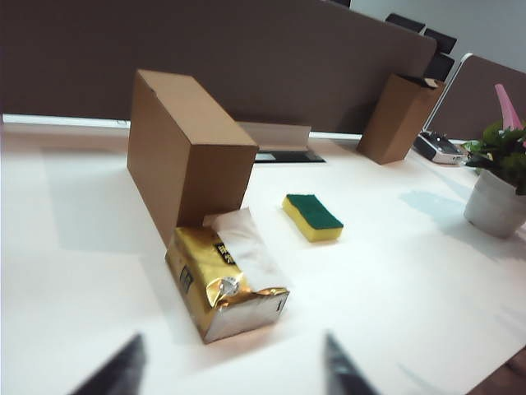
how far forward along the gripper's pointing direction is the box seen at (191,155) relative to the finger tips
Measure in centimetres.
32.9cm
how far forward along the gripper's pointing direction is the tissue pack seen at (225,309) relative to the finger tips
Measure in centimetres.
22.1cm
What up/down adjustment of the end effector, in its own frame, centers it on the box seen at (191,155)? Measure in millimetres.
84mm down
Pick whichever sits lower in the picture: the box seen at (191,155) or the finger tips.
the finger tips
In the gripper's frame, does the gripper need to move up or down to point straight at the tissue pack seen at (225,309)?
down
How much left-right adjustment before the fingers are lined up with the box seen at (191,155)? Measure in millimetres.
84mm left
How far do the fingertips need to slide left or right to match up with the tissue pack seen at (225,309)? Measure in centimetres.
3.9cm left
